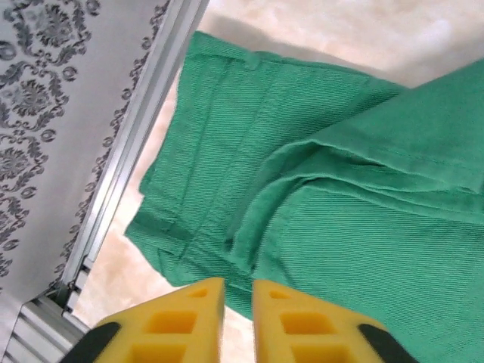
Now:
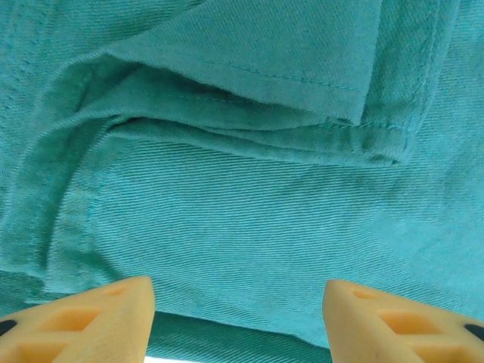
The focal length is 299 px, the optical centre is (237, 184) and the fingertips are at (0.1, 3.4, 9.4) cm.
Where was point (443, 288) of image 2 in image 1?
out of view
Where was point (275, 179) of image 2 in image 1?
[409, 226]
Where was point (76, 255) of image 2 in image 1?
[271, 258]
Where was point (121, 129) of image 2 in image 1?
[311, 183]
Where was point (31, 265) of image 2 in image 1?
[244, 259]
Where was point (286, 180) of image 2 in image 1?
[417, 227]
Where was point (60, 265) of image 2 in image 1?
[264, 261]
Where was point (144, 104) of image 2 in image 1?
[329, 170]
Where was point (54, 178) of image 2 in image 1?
[264, 208]
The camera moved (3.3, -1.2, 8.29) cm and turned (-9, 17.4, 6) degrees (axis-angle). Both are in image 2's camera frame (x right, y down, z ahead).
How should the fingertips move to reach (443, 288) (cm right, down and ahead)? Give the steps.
Match in image 1: out of view, so can't triangulate
Estimated depth: about 16.6 cm
Right of the camera: about 11.7 cm
Down from the camera: about 5.9 cm
From the fingertips = (right, down, depth) - fingertips = (11.7, 5.9, 16.6) - (0.1, 3.4, 9.4) = (11.6, 2.5, 7.2) cm
Is that point where the fingertips would close? no
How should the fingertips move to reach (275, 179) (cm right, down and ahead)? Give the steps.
Match in image 1: (409, 226)
Lens distortion: small, but the parallax is too slight for a reliable depth
Estimated depth: about 13.8 cm
Right of the camera = (x - centre x) * depth / focal length = (275 - 237) * 13.8 / 299 = 1.8 cm
Down from the camera = (y - centre y) * depth / focal length = (179 - 184) * 13.8 / 299 = -0.2 cm
From the fingertips = (right, down, depth) - fingertips = (1.8, -0.2, 13.8) - (0.1, 3.4, 9.4) = (1.7, -3.6, 4.4) cm
Is that point where the fingertips would close? no
